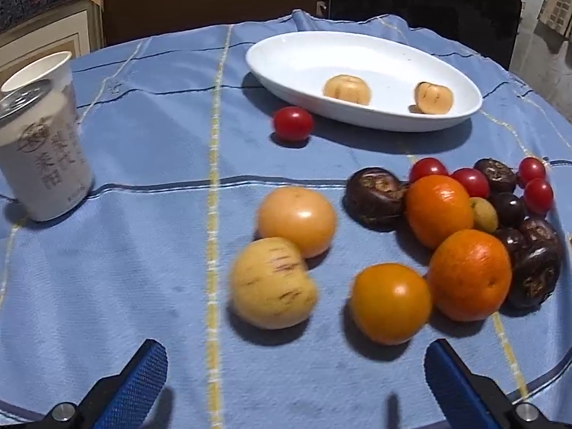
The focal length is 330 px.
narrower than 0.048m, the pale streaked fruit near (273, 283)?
yep
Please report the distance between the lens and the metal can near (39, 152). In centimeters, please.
around 15.3cm
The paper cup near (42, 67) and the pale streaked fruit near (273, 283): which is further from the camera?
the paper cup
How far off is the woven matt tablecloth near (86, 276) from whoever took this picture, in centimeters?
around 16.8cm
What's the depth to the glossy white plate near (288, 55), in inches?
around 13.7in
